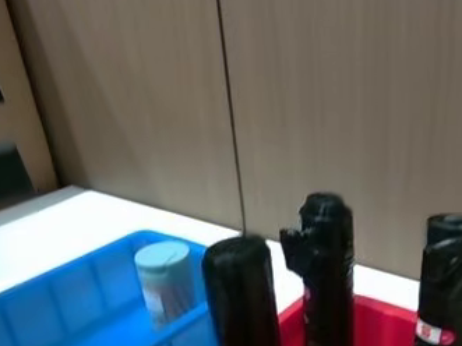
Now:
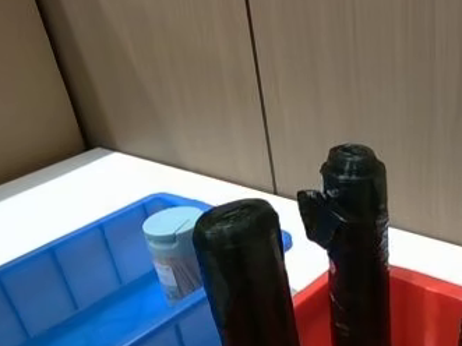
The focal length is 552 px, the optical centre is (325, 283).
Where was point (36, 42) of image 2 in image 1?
[19, 86]
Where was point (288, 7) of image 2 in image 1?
[263, 71]
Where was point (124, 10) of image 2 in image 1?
[109, 63]
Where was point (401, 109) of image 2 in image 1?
[360, 161]
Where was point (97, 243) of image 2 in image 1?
[87, 273]
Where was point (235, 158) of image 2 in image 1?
[207, 199]
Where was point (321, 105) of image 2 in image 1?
[290, 155]
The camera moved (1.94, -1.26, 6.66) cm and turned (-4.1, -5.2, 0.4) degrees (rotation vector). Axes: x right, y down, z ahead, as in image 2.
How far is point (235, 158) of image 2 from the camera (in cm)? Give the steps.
Same point in image 1: (207, 199)
Lens distortion: small
With the camera's turn undone = (207, 199) rotated by (4.1, 5.2, -0.4) degrees = (257, 160)
Shift in x = 257 - 235 = 22 px
Pixels from centre = 257 - 325 = -68 px
Depth = (focal length · move right - pixels from centre · move ahead) / shift = (552 · 1.94 - (-68) · 6.66) / 22 = (1070.88 - (-452.88)) / 22 = 1523.76 / 22 = 69.3 cm
